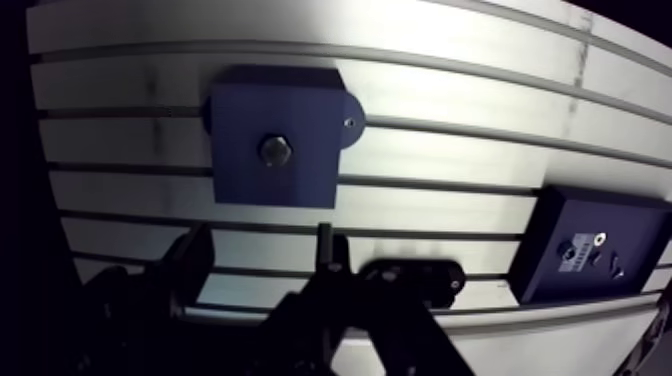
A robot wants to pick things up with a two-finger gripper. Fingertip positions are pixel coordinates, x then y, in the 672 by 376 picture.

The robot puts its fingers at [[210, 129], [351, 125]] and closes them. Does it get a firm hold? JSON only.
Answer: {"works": true}

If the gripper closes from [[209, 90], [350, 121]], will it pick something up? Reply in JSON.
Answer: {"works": true}

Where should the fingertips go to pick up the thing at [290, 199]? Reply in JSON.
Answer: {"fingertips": [[210, 130], [350, 137]]}

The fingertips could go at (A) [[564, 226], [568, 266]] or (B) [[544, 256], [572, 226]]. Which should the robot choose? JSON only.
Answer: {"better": "A", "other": "slips"}

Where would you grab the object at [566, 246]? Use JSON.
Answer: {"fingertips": [[550, 262], [578, 233]]}

